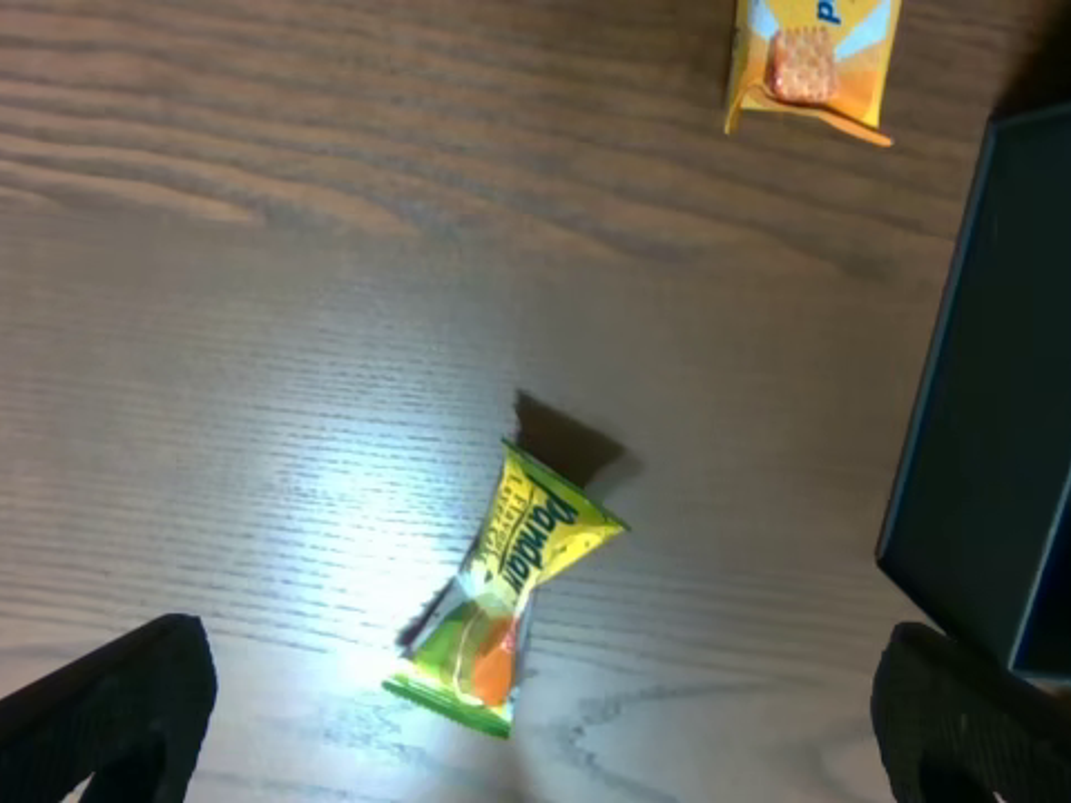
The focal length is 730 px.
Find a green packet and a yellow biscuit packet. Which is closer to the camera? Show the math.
Green packet: at (545, 525), depth ~ 26.3 cm
Yellow biscuit packet: at (813, 43), depth ~ 23.3 cm
Comparison: 23.3 < 26.3
Answer: yellow biscuit packet
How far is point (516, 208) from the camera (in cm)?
27.0
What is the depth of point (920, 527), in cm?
28.3
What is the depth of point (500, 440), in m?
0.291
